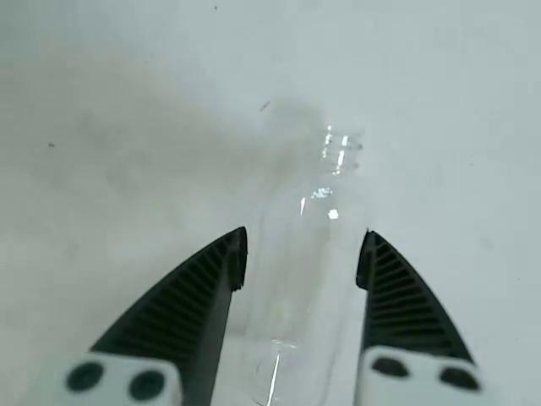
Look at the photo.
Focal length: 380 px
Could you tell me how far apart the surface at column 292, row 104 and the surface at column 412, row 282 really are, in centimetres?

Around 8.4 cm.

Please tell me the depth of the surface at column 297, row 392 as seen from the camera. Give it in centimetres.

Around 19.3 cm.

Please tell me whether the surface at column 226, row 198 or the surface at column 128, row 383 is farther from the camera.

The surface at column 226, row 198.

